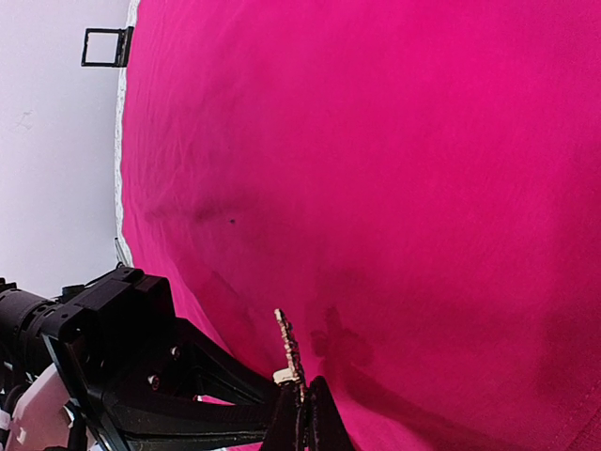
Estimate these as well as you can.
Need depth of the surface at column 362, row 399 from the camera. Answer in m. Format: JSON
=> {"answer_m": 0.098}
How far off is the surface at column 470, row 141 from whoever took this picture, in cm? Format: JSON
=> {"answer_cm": 6.3}
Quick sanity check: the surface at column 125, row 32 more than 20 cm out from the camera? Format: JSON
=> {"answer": true}
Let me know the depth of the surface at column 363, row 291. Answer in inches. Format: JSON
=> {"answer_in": 3.7}
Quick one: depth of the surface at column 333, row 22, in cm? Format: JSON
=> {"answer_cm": 9.0}
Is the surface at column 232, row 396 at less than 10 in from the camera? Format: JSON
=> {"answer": true}
